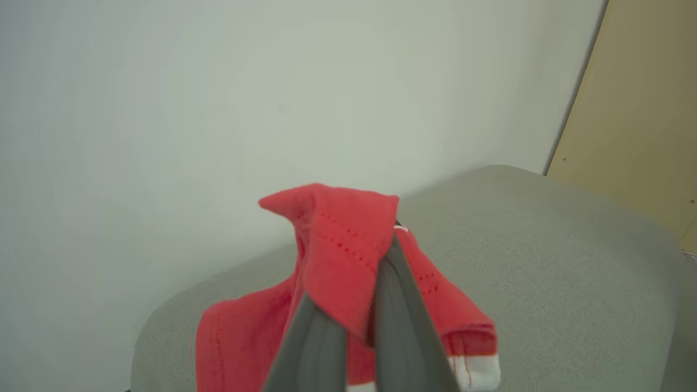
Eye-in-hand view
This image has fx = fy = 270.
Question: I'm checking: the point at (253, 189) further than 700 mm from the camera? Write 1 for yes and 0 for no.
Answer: 0

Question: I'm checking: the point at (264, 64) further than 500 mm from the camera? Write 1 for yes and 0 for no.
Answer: 0

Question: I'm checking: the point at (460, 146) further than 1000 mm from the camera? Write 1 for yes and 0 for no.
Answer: 0

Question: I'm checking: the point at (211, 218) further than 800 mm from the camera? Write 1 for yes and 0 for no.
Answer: 0

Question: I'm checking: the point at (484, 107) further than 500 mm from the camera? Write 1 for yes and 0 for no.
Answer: 1

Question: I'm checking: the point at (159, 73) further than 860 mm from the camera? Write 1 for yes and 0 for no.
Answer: 0

